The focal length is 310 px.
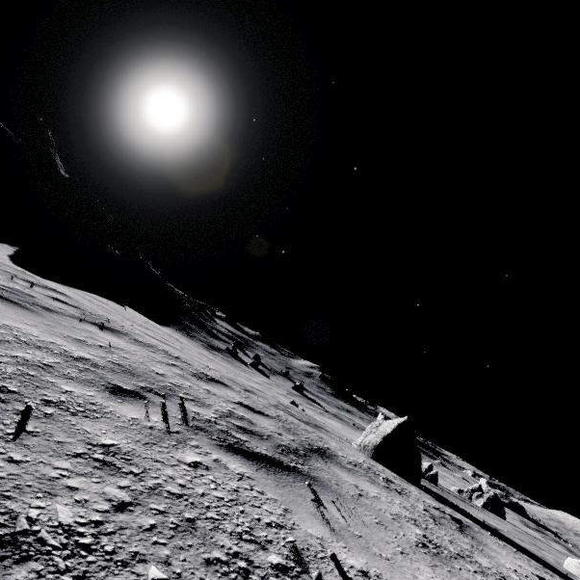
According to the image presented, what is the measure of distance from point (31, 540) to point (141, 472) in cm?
67

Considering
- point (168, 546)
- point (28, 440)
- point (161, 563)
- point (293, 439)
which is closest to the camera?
point (161, 563)

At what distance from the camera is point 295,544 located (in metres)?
1.70

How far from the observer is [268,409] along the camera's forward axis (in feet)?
17.5

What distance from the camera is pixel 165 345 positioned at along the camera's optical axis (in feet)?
23.5

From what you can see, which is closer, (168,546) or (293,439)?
(168,546)

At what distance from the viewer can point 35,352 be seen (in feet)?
8.47

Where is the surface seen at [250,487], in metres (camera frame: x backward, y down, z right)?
(-2.12, 1.35, -0.27)

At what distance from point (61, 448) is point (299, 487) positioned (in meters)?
1.82

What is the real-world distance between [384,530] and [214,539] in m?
1.83

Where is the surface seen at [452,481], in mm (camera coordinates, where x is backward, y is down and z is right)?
(-33096, 20081, 16932)

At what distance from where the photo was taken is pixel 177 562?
1.20 metres

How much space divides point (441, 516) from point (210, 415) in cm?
341

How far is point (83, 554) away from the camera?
1041 millimetres

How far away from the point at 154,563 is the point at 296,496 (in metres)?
1.45

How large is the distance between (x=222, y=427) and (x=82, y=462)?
1807mm

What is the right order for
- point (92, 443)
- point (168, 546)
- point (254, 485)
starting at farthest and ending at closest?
1. point (254, 485)
2. point (92, 443)
3. point (168, 546)

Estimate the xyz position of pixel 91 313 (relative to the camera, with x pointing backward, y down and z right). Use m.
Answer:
(-5.91, 0.47, -3.87)

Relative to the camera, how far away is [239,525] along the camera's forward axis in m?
1.62

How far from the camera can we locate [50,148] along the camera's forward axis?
46341 mm

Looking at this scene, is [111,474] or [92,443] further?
[92,443]

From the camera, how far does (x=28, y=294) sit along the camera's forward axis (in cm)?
495

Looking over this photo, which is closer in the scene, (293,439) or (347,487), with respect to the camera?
(347,487)
